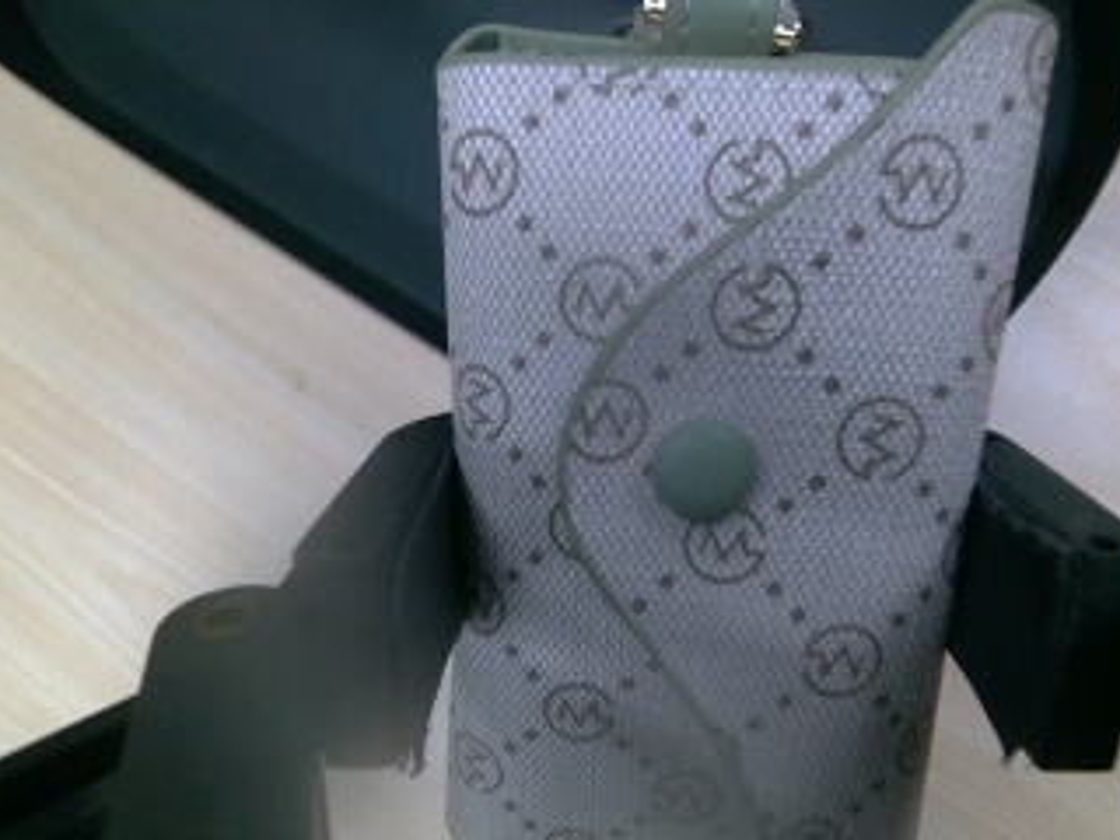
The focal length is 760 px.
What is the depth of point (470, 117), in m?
0.071
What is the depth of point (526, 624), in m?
0.084
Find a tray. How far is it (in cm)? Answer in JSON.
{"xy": [299, 124], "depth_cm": 19.2}
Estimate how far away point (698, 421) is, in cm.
7.5
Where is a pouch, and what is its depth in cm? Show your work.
Position in the image: (736, 456)
Endpoints: (456, 420), (981, 420)
Span in the image = 981 - 456 = 525 px
True span ≈ 5.4 cm
Depth = focal length * true span / span in the image = 760 * 5.4 / 525 = 7.8 cm
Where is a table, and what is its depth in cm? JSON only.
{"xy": [89, 456], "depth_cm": 21.4}
